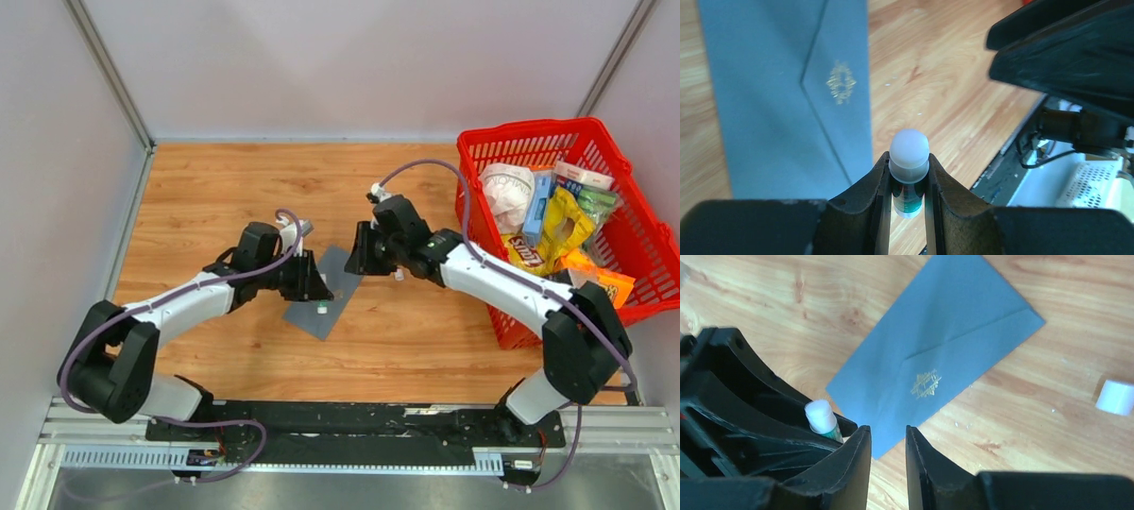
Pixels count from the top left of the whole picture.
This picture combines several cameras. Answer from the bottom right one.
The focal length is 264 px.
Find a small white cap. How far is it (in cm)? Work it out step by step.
Position in the image: (1118, 397)
Endpoints: (1114, 414), (1122, 382)
Apparent size = sqrt((1122 - 1114)^2 + (414 - 382)^2) = 33 px
Real size: about 2.2 cm
Distance from the camera = focal length * real size / apparent size = 264 * 2.2 / 33 = 17.6 cm
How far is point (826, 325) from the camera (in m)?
0.312
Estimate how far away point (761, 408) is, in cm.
18.9
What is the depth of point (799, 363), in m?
0.348
